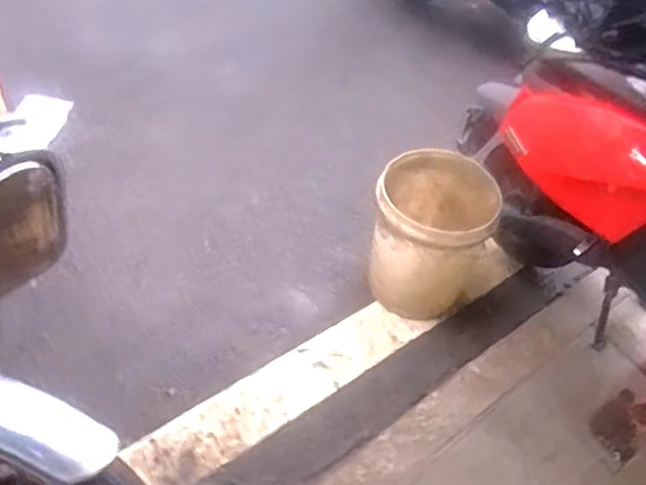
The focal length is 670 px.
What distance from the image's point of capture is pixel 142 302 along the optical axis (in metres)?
1.688

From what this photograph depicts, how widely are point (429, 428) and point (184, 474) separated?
0.549 metres

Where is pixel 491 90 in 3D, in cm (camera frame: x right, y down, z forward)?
(46.1, -41.7, 179.6)

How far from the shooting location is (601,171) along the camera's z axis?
156.9 cm

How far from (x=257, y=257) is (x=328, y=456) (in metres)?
0.556

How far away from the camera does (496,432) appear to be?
4.921 ft

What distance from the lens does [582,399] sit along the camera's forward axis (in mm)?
1552

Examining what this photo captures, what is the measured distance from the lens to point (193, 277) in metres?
1.755

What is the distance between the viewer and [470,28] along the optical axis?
2.539 m

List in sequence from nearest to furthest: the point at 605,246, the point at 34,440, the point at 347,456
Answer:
1. the point at 34,440
2. the point at 347,456
3. the point at 605,246

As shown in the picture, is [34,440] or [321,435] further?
[321,435]

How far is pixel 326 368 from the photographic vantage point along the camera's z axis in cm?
164.4

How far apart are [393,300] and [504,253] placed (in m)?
0.347

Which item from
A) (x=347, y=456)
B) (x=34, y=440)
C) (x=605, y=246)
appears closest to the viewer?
(x=34, y=440)

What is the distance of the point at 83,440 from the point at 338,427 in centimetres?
72.9

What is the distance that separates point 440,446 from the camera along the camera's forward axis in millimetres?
1489

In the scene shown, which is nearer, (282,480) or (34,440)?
(34,440)

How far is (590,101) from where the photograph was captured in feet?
4.892

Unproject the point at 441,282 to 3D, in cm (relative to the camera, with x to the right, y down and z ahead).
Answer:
(30.7, 10.5, 171.1)

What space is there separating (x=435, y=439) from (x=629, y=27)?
962mm

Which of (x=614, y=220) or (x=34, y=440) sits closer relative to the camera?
(x=34, y=440)

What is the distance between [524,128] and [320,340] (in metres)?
0.738

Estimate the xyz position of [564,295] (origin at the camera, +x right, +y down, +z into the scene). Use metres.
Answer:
(0.639, 0.140, 1.720)
